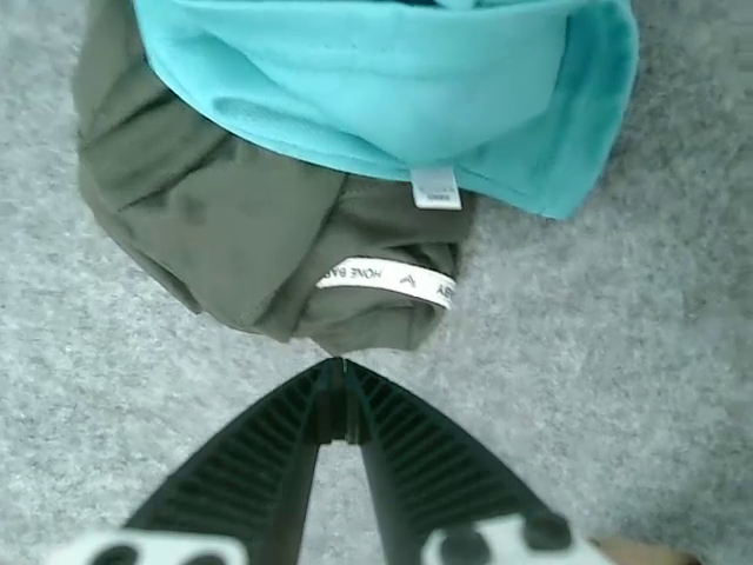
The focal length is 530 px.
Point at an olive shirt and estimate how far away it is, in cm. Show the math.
Position in the image: (225, 225)
Endpoints: (77, 107), (442, 315)
Span in pixels = sqrt((442 - 77)**2 + (315 - 107)**2) = 420 px
True span ~ 13.7 cm
Distance from the camera = focal length * true span / span in pixels = 530 * 13.7 / 420 = 17.3 cm
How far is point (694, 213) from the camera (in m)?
0.189
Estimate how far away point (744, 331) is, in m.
0.200
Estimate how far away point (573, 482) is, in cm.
21.8
